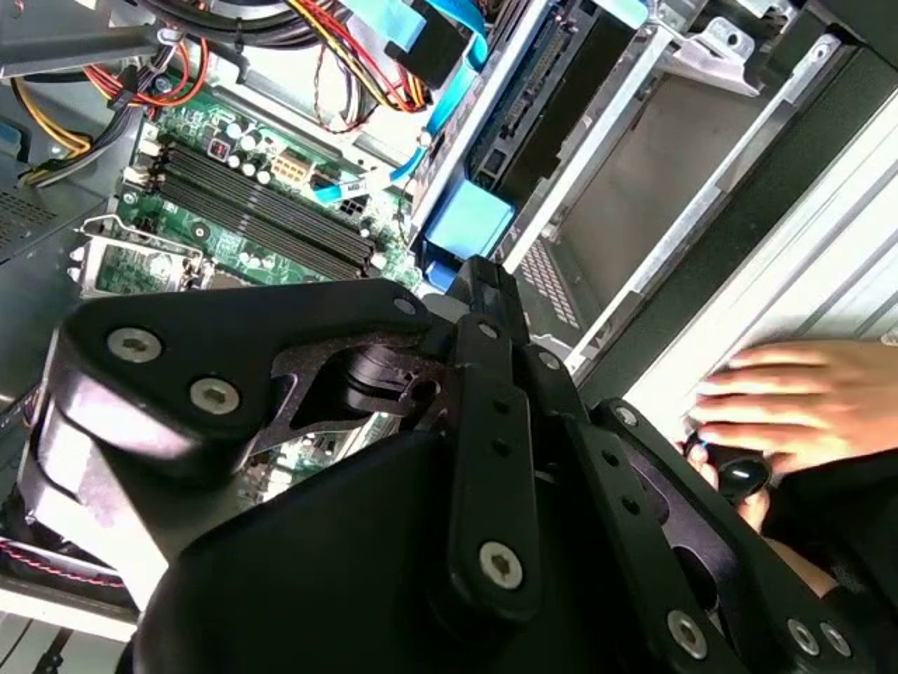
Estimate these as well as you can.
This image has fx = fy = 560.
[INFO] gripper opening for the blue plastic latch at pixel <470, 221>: 2.4 centimeters
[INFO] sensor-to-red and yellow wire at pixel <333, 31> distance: 24.0 centimeters
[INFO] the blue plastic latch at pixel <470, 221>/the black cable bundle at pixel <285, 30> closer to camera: the blue plastic latch
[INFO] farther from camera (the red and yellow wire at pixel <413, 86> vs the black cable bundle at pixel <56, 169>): the black cable bundle
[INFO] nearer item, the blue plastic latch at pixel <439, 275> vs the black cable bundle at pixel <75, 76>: the blue plastic latch
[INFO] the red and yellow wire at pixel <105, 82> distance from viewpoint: 26.8 centimeters
